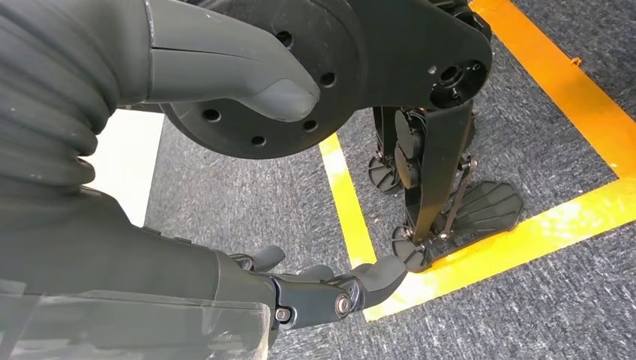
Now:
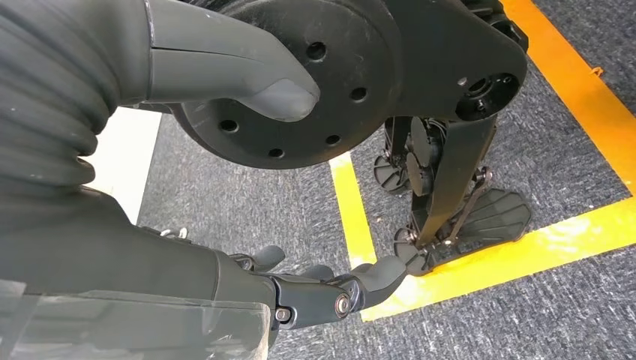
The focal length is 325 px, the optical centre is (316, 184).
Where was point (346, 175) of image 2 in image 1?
[343, 179]
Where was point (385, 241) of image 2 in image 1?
[384, 240]
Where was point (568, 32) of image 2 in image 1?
[546, 27]
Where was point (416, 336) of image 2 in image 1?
[420, 332]
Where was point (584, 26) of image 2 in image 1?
[560, 20]
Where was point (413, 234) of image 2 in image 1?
[409, 230]
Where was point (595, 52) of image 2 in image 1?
[573, 44]
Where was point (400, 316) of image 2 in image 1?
[402, 314]
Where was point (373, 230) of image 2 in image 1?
[372, 231]
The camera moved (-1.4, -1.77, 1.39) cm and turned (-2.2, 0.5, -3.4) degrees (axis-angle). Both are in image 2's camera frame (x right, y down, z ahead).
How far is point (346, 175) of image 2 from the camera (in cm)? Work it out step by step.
Match in image 1: (343, 179)
Lens distortion: small
Without the rotation = (343, 179) rotated by (2.2, -0.5, 3.4) degrees = (341, 168)
Disparity in y = 168 − 175 = -7 px, too small to triangulate
Depth ≈ 82.7 cm
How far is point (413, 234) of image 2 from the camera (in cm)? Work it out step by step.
Match in image 1: (409, 230)
Lens distortion: small
Without the rotation = (409, 230) rotated by (2.2, -0.5, 3.4) degrees = (403, 223)
Disparity in y = 223 − 234 = -11 px
Pixels from centre = 223 − 184 = 39 px
Depth = (focal length × move down − pixels from centre × move ahead) ÷ disparity = (325 × (-1.77) − 39 × 1.39) ÷ (-11) = (-575.25 − 54.21) ÷ (-11) = -629.46 ÷ (-11) = 57.2 cm
